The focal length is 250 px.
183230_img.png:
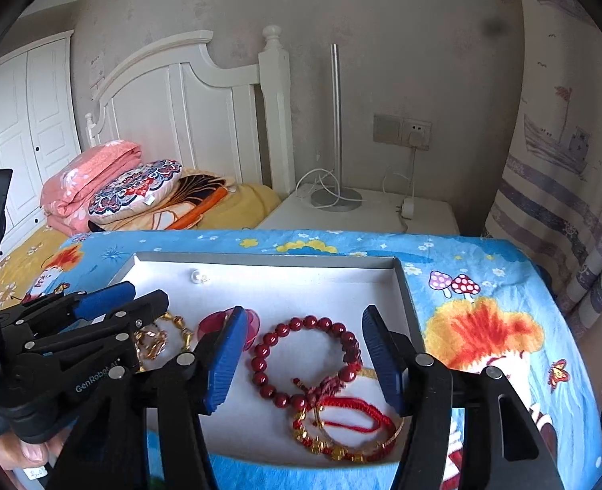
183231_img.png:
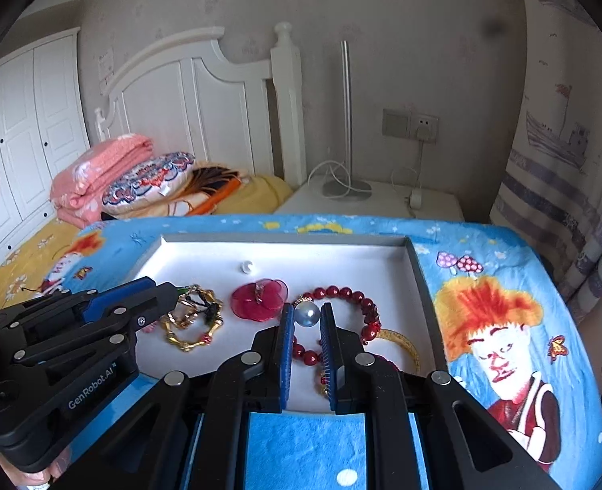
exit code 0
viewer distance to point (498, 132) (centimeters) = 51.1
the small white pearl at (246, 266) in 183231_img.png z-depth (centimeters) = 24.6
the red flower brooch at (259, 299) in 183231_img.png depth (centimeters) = 19.2
